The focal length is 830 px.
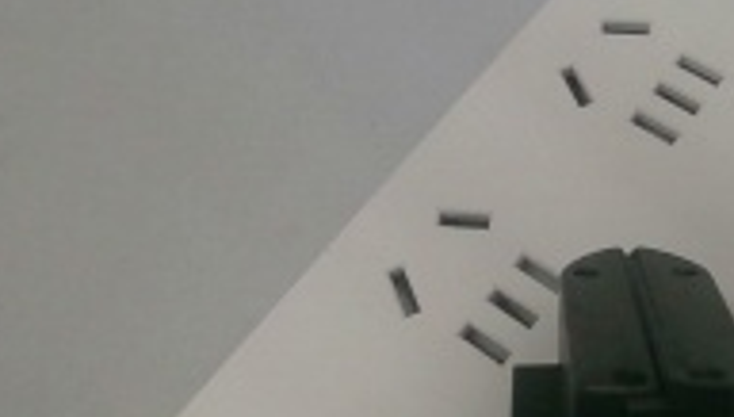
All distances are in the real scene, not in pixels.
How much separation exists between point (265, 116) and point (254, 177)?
1.4 cm

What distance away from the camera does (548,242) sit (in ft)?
0.39

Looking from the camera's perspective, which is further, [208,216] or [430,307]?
[208,216]

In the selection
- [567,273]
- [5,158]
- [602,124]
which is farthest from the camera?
[5,158]

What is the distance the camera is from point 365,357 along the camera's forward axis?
0.12m

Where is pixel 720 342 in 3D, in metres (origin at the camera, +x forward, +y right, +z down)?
(0.073, 0.033, 0.012)

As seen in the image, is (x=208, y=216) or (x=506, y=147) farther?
(x=208, y=216)

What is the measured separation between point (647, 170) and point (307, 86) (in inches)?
3.26

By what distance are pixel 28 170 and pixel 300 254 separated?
0.06m

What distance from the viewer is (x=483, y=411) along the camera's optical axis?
0.355ft

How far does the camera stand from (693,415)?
2.63 inches

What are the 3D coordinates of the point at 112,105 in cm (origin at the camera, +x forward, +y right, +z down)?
(18.8, -5.1, -2.1)

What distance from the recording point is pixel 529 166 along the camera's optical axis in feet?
0.41

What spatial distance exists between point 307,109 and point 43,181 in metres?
0.05

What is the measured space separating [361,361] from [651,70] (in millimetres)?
63

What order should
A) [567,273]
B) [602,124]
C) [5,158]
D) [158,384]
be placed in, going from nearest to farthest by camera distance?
1. [567,273]
2. [602,124]
3. [158,384]
4. [5,158]

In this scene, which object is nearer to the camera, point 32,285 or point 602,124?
point 602,124

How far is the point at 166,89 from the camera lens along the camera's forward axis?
7.37 inches

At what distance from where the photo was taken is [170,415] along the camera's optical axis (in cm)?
15.2

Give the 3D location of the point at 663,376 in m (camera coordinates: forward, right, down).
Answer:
(0.069, 0.026, 0.015)

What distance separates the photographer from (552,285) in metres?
0.11

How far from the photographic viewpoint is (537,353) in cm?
11.0

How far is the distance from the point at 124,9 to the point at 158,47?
15mm
